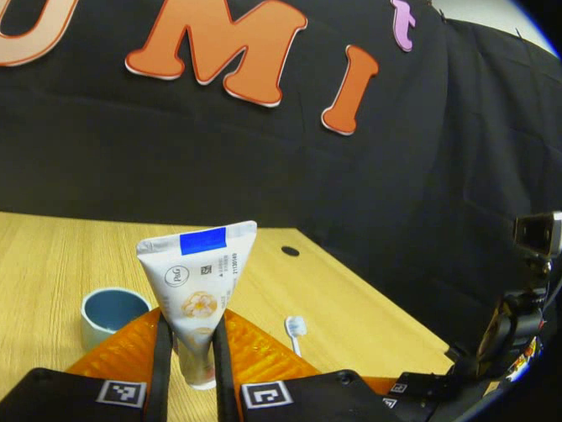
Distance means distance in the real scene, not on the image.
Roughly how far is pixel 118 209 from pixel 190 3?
59.6 centimetres

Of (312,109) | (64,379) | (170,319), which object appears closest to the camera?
(64,379)

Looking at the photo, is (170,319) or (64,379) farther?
(170,319)

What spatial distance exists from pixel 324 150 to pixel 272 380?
0.84 m

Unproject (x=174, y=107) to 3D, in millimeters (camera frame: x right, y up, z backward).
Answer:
(-223, 264, -519)

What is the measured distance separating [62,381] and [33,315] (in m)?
0.38

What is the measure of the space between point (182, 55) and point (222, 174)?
359 millimetres

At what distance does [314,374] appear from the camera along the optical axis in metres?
0.09

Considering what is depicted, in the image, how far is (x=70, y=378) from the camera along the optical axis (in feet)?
0.17

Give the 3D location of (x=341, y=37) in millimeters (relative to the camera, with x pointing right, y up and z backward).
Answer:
(243, 583, -660)

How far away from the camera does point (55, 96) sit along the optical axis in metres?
0.35

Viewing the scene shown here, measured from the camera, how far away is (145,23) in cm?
37.4

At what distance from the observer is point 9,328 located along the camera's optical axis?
0.20 metres

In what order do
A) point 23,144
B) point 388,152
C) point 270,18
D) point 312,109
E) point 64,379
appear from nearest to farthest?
point 64,379 → point 23,144 → point 270,18 → point 312,109 → point 388,152

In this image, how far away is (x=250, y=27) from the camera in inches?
19.82

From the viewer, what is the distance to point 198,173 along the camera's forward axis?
2.124ft

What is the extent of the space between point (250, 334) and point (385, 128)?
1.07 meters

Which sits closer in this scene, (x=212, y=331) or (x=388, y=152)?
(x=212, y=331)

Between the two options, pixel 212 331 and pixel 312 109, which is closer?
pixel 212 331

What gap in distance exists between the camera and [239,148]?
677mm

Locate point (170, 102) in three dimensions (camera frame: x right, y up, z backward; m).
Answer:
(-0.228, 0.274, -0.507)

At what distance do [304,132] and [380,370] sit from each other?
2.430 ft

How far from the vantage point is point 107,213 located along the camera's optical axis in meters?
0.56
